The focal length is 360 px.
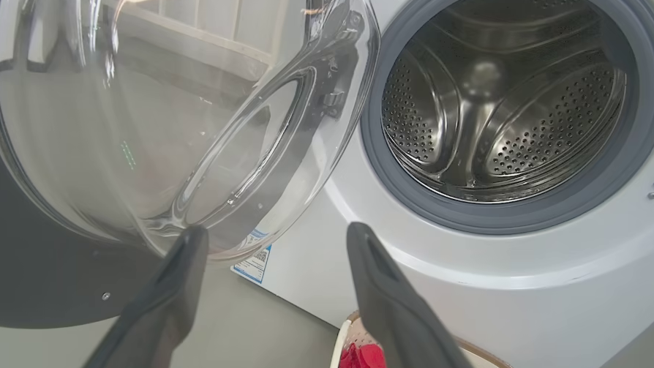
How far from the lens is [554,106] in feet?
2.364

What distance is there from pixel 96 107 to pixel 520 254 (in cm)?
55.7

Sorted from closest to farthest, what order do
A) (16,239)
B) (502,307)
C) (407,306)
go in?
(407,306)
(16,239)
(502,307)

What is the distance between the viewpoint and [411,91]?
2.573 feet

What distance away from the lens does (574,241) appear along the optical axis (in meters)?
0.511

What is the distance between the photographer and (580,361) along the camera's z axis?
0.557 metres

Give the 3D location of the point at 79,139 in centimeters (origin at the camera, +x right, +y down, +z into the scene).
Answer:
(-13.5, -2.4, 17.5)

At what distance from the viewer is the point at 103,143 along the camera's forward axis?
18.5 cm

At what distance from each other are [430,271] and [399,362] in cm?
53.6

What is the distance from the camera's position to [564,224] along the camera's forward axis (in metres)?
0.510

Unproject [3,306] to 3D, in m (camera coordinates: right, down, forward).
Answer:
(-0.181, 0.070, 0.173)

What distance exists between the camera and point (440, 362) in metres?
0.067

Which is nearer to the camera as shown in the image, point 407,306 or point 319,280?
point 407,306

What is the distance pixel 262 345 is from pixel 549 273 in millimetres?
460

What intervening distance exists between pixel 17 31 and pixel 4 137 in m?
0.053

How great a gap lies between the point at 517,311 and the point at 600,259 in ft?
0.419

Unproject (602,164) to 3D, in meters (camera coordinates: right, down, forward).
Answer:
(0.334, -0.024, 0.473)

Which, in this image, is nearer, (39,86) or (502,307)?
(39,86)

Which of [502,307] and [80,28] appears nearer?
[80,28]

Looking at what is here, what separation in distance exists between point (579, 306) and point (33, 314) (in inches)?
24.48

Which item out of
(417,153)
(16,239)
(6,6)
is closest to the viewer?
(6,6)

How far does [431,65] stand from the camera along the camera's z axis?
0.754 meters

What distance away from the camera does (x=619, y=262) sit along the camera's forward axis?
489 millimetres
